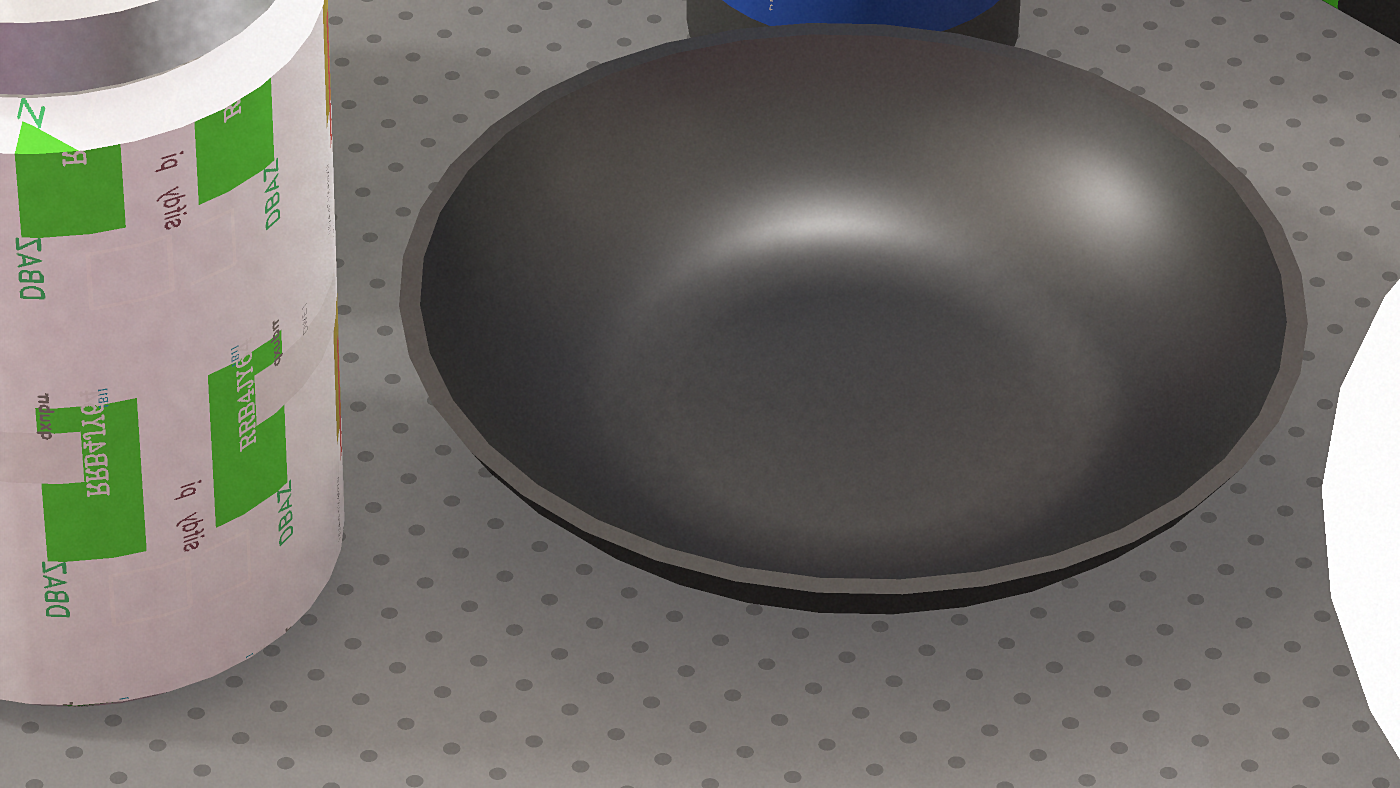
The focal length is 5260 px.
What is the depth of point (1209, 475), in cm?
72.6
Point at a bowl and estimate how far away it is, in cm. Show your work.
Position in the image: (852, 315)
Edges: (400, 308), (1306, 328)
Span in pixels = sqrt((1306 - 400)^2 + (328 - 308)^2) = 906 px
Real span: about 12.9 cm
Depth = focal length * real span / span in pixels = 5260 * 12.9 / 906 = 74.9 cm
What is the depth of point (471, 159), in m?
0.778
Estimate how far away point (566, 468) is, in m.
0.752
